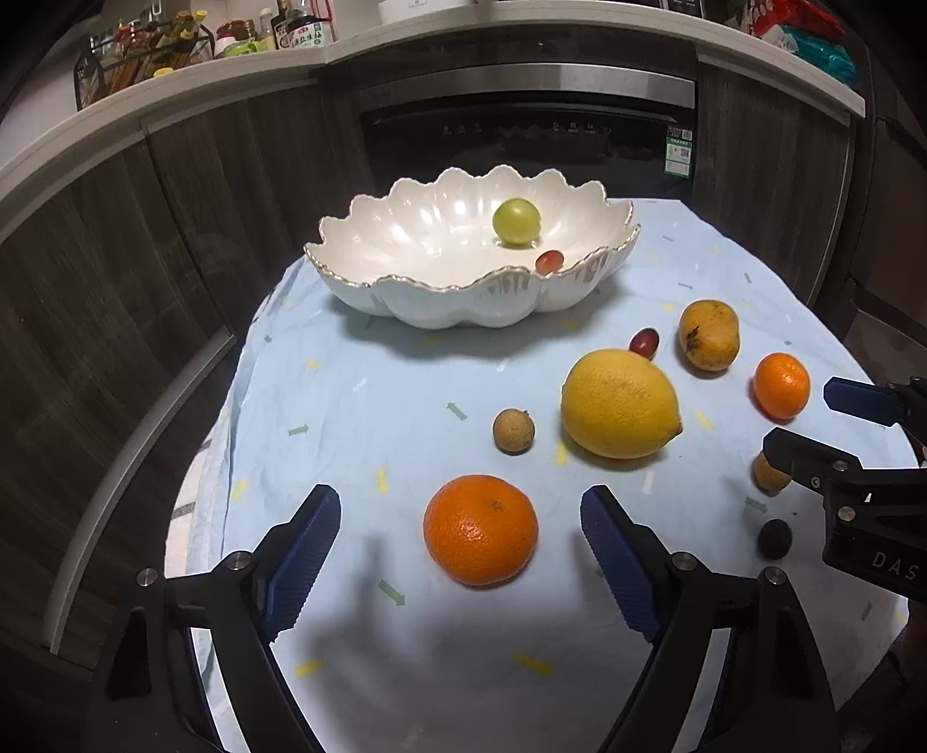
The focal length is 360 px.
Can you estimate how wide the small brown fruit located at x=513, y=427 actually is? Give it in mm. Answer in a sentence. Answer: In reality, the small brown fruit located at x=513, y=427 is 21mm wide.
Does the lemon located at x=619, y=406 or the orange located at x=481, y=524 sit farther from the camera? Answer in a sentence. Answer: Checking the lemon located at x=619, y=406 against the orange located at x=481, y=524, the farther from the camera turns out to be the lemon.
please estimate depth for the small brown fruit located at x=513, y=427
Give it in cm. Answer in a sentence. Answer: Measured from the camera, the small brown fruit located at x=513, y=427 is 17.8cm away.
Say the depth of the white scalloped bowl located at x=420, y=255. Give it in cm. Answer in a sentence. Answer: The estimated depth of the white scalloped bowl located at x=420, y=255 from the camera is 34.6cm.
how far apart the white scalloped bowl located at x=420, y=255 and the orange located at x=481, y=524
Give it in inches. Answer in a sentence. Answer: The white scalloped bowl located at x=420, y=255 and the orange located at x=481, y=524 are 11.7in apart.
